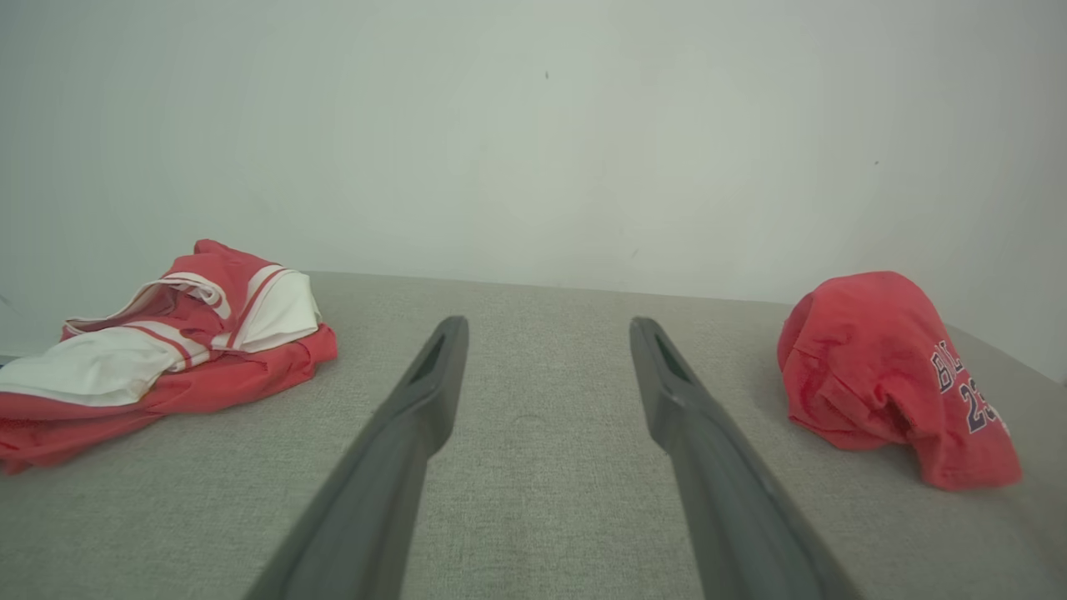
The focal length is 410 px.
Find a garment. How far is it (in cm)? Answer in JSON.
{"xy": [874, 367], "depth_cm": 25.7}
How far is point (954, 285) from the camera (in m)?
0.772
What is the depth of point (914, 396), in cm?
25.4
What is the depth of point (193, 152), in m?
0.557
